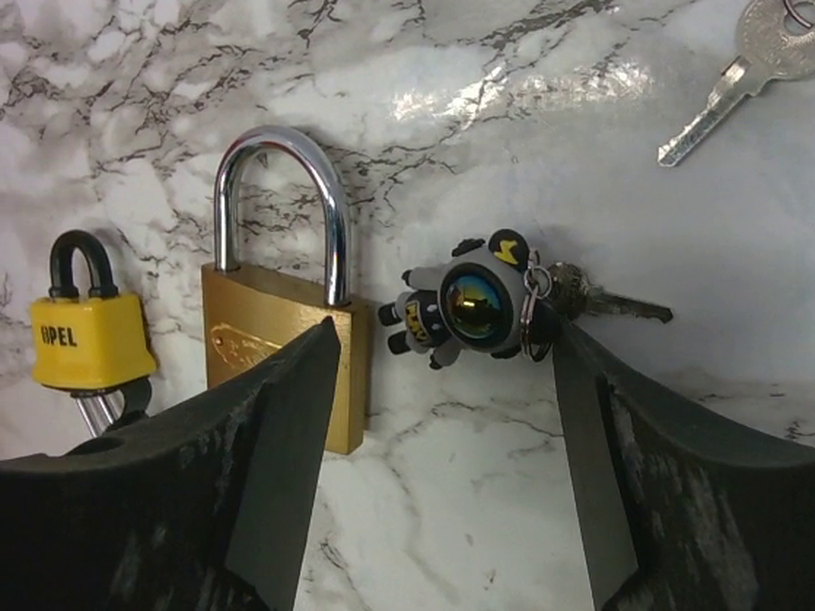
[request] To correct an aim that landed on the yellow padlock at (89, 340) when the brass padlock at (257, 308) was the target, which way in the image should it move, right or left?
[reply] Right
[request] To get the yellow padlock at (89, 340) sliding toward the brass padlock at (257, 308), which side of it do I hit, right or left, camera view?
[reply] Left
